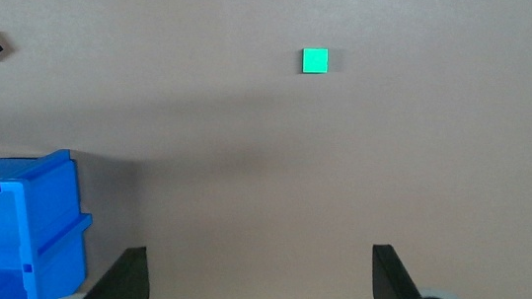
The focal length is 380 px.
Is the green cube positioned to the left or right of the gripper in this frame?
right

How far does the TCP still need to travel forward to reach the level of the green cube? Use centimetres.
40.8 cm

Determine, in the wrist camera frame, whether the TCP must shift up or down to point straight at the green cube.
up

